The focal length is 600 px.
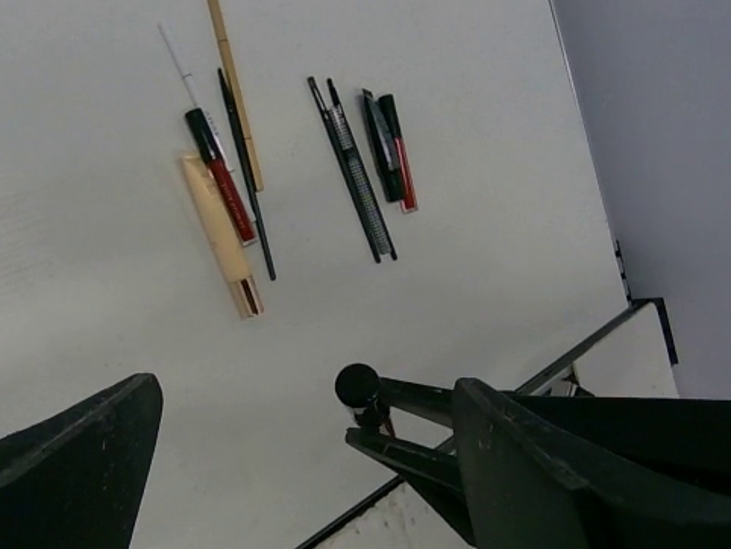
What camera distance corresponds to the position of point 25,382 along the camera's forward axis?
0.348 m

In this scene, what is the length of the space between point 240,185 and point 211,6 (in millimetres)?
132

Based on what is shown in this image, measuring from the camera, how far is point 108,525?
0.108 metres

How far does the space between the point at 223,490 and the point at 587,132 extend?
24.07 inches

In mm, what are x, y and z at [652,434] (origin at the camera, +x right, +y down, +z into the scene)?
(87, 49, 182)

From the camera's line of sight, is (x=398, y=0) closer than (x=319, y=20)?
No

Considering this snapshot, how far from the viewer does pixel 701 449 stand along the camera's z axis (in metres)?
0.173

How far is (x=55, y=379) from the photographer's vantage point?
0.358m

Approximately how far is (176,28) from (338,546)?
418 mm

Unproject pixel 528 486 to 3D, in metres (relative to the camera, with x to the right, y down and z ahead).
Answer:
(0.026, 0.033, 0.093)

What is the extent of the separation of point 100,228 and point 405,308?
10.42 inches

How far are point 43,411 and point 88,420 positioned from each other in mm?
298

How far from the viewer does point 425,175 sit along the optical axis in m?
0.559

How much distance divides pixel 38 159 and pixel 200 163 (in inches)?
4.16

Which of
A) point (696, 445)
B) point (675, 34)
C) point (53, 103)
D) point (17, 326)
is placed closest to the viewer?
point (696, 445)

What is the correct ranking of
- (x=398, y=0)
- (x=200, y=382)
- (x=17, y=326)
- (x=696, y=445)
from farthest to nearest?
(x=398, y=0)
(x=200, y=382)
(x=17, y=326)
(x=696, y=445)

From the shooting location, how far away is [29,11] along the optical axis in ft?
1.217

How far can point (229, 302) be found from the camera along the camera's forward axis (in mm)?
434

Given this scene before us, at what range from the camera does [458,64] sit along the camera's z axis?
0.595 m

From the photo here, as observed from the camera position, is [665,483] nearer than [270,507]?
Yes

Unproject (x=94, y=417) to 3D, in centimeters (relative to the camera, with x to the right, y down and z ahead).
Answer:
(-5.0, 2.7, 10.5)

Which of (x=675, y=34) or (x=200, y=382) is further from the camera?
(x=675, y=34)

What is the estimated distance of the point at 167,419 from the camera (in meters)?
0.398
